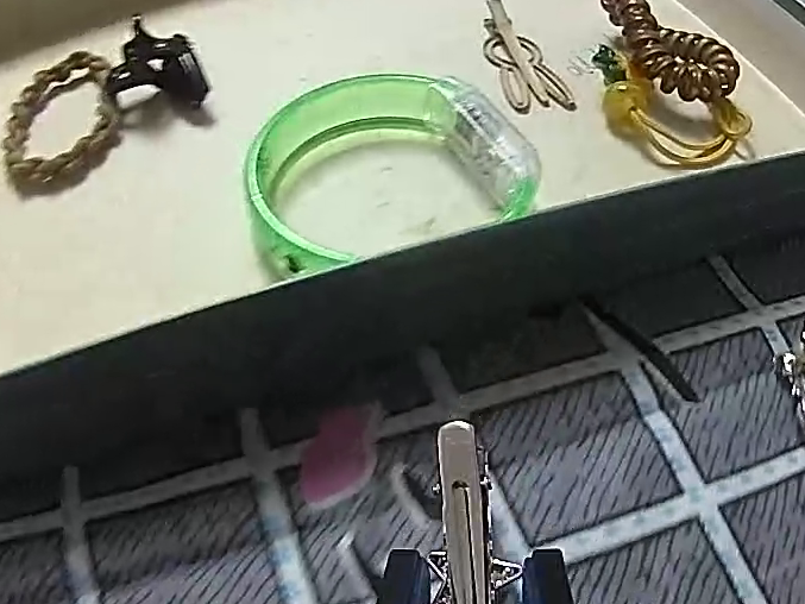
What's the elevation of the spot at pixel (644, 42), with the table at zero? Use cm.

2.2 centimetres.

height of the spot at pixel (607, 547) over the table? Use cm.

0.0 centimetres.

